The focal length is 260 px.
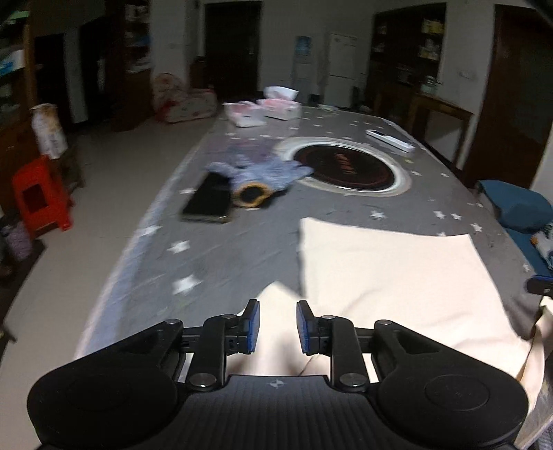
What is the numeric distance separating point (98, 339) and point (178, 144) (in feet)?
8.460

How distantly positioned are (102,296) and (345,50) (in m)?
4.785

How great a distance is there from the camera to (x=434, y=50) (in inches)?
81.22

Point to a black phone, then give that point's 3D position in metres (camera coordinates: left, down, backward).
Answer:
(209, 203), at (0.102, -0.060, -0.372)

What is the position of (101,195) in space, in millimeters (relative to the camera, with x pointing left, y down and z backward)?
(1384, -377, -1645)

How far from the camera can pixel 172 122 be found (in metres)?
2.937

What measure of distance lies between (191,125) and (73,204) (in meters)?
1.849

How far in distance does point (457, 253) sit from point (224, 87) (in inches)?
192.60

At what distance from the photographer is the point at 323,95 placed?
3987 mm

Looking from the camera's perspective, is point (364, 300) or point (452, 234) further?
point (452, 234)

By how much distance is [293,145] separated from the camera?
1.994 feet

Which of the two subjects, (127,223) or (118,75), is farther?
(118,75)

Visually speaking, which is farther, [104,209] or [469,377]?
[104,209]

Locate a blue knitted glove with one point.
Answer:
[263,173]

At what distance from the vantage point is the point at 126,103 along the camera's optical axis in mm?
2734

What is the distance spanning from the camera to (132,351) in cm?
7.0

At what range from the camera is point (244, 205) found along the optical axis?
0.378 metres

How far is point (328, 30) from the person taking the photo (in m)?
3.355

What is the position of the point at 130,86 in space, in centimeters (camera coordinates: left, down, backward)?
(208.0, -220.6, -268.2)

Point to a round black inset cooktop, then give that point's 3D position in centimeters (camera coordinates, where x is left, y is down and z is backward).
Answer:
(346,166), at (-14.9, -16.7, -53.3)
